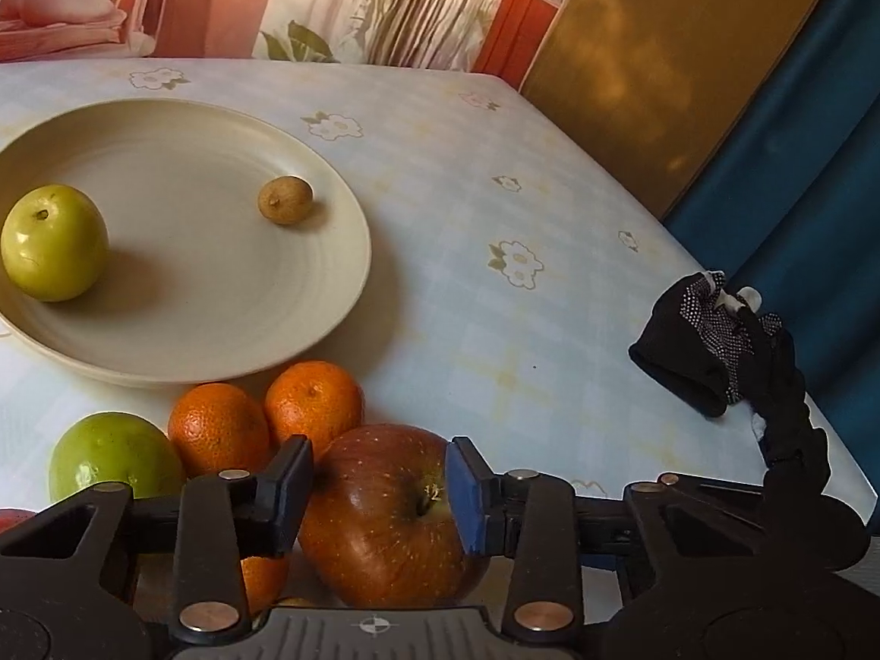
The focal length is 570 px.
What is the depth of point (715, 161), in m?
0.717
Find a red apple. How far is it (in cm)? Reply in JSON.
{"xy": [380, 536], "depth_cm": 14.2}
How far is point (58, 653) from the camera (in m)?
0.048
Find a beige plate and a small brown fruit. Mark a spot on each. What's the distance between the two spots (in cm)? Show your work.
Beige plate: at (203, 292), depth ≈ 24.9 cm
Small brown fruit: at (283, 200), depth ≈ 28.0 cm
Offset in the image plane ≈ 5.7 cm
Depth offset = 28.0 - 24.9 = 3.1 cm
Total distance = √(offset in the image plane² + depth offset²) = √(5.7² + 3.1²) = 6.5 cm
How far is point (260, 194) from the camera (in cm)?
28.7
